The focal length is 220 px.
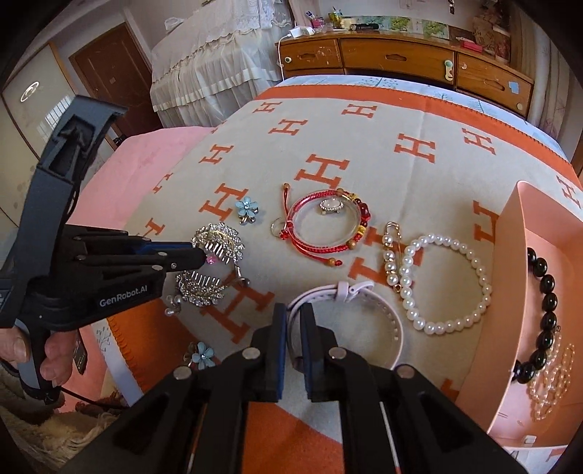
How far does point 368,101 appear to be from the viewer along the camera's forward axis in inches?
10.79

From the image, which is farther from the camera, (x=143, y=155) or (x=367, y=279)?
(x=143, y=155)

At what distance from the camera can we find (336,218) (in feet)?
0.57

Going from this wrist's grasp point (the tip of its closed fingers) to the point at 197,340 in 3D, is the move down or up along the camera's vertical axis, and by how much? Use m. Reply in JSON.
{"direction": "down", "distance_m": 0.032}

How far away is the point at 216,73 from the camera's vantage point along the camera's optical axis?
3.163ft

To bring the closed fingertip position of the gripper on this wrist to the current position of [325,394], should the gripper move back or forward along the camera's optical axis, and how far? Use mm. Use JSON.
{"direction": "back", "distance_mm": 63}

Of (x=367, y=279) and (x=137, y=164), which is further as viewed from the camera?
(x=137, y=164)

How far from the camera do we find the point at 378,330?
0.12 m

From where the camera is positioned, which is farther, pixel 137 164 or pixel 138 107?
pixel 138 107

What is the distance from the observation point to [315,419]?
0.341 feet

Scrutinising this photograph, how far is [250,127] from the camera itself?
1.010ft

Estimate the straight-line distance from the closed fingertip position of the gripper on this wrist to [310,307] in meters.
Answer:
0.02

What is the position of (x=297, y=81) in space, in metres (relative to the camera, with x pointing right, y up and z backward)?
(0.013, 0.397, -0.408)

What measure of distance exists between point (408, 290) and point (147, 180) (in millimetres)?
805

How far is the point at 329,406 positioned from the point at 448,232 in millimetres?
148

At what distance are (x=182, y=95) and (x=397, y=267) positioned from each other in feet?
6.02

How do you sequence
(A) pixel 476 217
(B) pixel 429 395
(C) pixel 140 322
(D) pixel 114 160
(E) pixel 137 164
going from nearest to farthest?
(B) pixel 429 395
(A) pixel 476 217
(C) pixel 140 322
(E) pixel 137 164
(D) pixel 114 160

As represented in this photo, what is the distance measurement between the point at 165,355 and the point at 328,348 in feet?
0.47

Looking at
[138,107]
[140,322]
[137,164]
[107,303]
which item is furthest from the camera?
[138,107]

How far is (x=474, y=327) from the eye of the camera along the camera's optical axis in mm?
102

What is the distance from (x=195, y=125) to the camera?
4.703 feet

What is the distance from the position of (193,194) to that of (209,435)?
0.859 feet

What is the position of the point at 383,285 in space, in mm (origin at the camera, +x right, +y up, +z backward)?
(60, -22, -137)

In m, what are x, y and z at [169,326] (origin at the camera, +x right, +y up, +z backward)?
(-0.105, -0.064, -0.163)

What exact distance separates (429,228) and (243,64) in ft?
4.09

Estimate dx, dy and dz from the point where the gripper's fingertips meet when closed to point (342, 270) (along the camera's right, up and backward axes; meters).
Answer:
(0.033, 0.024, -0.021)

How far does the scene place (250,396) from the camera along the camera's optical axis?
0.215 feet
